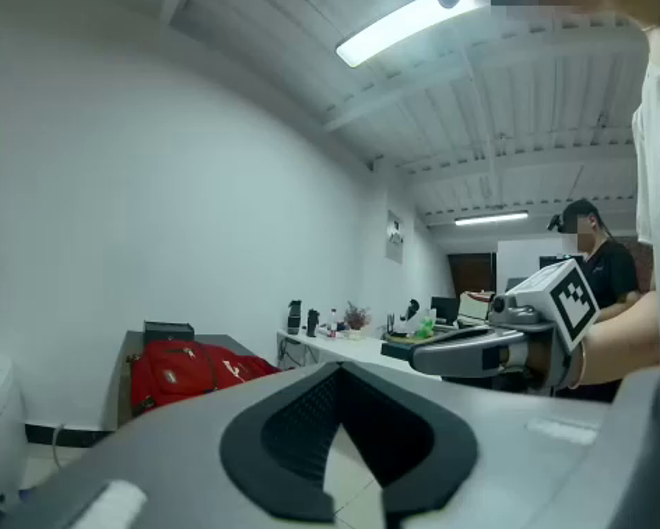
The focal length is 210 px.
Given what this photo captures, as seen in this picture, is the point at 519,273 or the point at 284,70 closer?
the point at 284,70

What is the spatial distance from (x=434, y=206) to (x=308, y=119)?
2.990 metres

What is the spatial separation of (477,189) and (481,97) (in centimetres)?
201.2

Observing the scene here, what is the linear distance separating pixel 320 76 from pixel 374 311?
7.638 ft

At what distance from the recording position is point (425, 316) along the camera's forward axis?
7.063ft

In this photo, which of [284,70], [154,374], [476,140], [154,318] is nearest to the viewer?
[154,374]

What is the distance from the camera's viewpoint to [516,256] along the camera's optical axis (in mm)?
4207

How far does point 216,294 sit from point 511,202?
14.708 feet

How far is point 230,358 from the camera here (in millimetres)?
612

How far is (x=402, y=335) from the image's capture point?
2127mm

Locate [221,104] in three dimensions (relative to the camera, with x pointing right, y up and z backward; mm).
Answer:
(-760, 1125, -1177)

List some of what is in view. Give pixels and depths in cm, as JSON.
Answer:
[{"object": "backpack", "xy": [195, 368], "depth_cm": 44.7}]

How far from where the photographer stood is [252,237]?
141.3 cm

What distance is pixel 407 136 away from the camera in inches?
83.58

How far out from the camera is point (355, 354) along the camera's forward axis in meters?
1.122

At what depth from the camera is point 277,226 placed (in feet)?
5.143

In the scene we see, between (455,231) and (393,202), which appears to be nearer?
(393,202)

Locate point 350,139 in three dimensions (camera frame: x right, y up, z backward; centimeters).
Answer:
(24.1, 150.0, -230.3)
